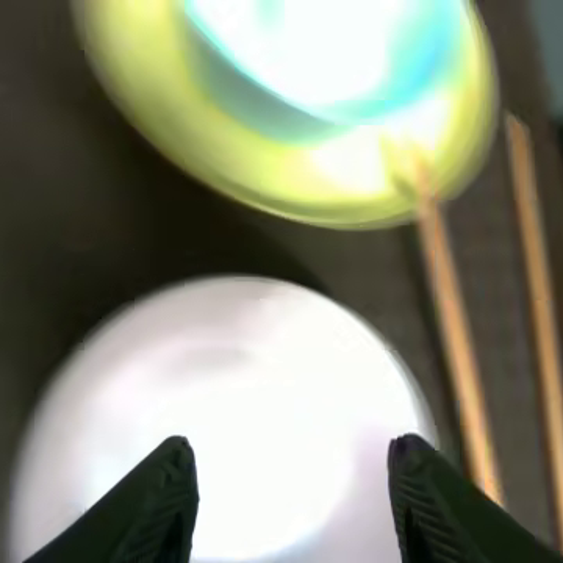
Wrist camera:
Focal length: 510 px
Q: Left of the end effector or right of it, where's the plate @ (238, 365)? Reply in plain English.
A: With the gripper as reference, the plate @ (238, 365) sits to the left.
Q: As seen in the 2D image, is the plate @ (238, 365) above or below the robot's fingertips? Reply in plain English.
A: The plate @ (238, 365) appears above the robot's fingertips in the 2D image.
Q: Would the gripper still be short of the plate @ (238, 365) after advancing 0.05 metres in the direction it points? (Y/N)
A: Y
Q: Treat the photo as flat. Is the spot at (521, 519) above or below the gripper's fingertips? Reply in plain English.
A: The spot at (521, 519) appears below the gripper's fingertips in the photo.
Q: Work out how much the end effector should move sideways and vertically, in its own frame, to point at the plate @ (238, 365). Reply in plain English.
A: To center the plate @ (238, 365) on the tool axis, the gripper moves 0.017 metres left and 0.035 metres down.
